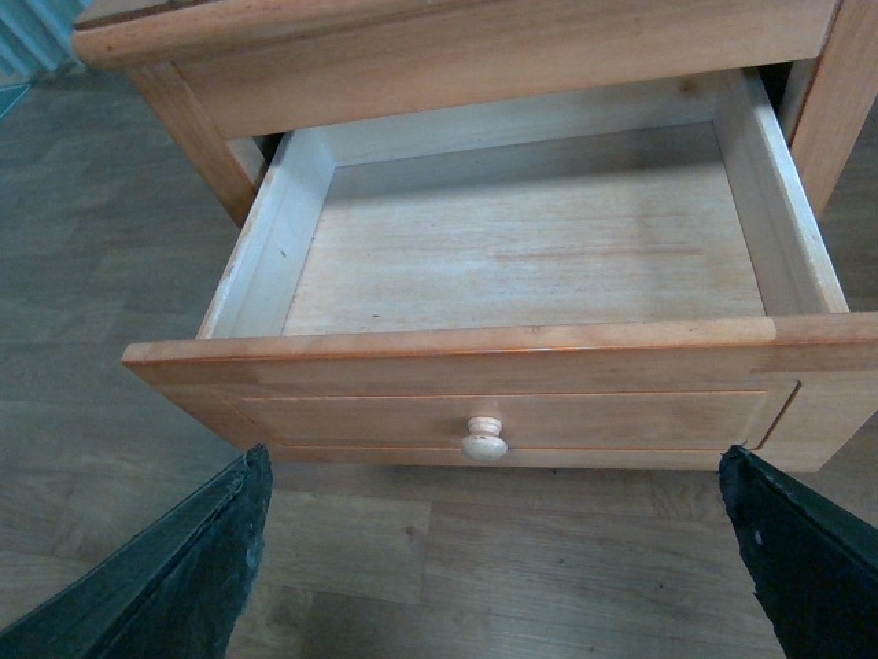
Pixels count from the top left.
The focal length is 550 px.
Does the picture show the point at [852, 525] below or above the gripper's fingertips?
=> below
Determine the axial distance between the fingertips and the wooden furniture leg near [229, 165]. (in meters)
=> 0.338 meters
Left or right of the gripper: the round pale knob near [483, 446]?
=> right
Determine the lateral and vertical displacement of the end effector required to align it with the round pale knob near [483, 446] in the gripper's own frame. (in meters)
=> 0.014 meters right / 0.122 meters down
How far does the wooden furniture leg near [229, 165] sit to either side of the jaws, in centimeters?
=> 16.6 centimeters left
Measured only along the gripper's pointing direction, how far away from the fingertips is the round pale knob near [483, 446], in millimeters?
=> 141 millimeters
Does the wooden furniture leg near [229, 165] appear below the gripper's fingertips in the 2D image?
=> no
